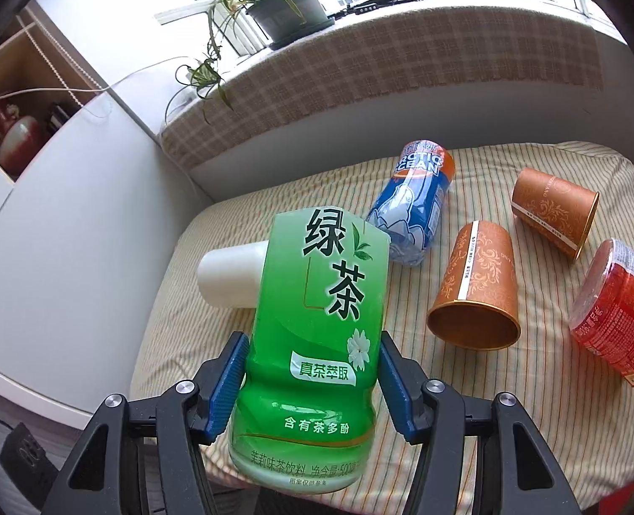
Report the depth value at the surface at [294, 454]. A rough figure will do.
7 centimeters.
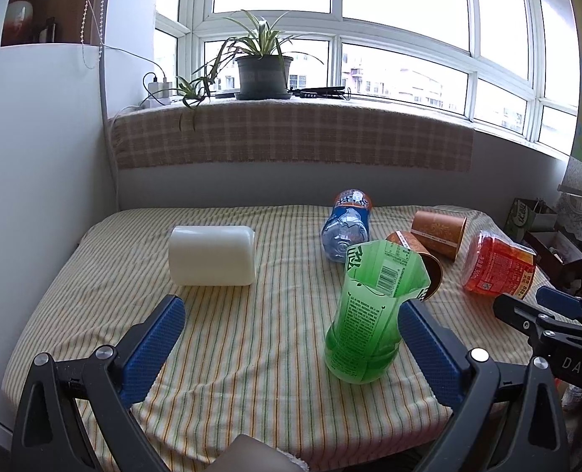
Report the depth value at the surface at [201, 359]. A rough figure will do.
21 centimeters.
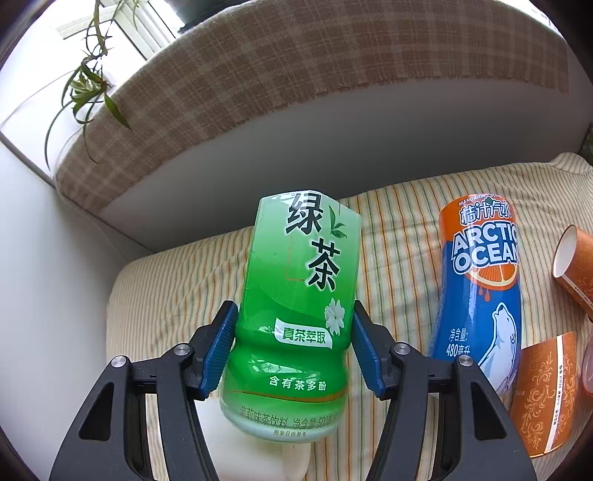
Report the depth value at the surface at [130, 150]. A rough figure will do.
23 centimeters.
